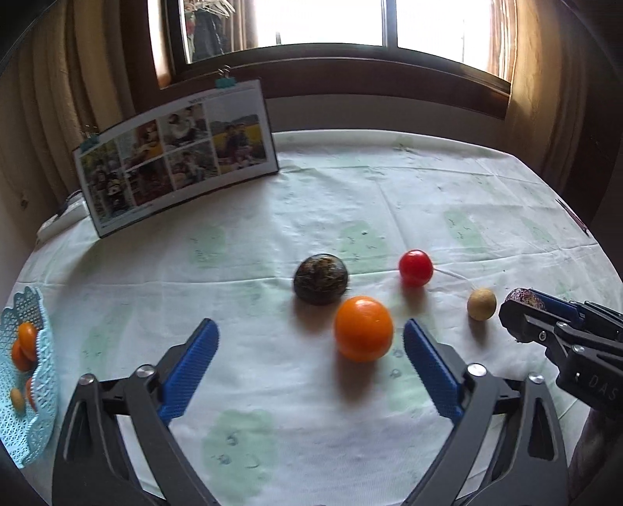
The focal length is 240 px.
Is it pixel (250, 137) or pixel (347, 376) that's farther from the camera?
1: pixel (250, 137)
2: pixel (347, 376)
1
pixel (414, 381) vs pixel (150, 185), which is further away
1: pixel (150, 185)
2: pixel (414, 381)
1
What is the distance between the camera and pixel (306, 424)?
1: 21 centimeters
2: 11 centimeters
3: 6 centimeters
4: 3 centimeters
2
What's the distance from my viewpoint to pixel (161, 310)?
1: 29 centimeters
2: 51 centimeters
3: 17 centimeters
3
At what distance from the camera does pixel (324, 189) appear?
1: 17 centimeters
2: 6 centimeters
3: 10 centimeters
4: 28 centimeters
4
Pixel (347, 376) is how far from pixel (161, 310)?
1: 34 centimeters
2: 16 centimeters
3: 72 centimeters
2
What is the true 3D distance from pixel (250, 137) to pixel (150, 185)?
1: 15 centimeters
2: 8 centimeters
1
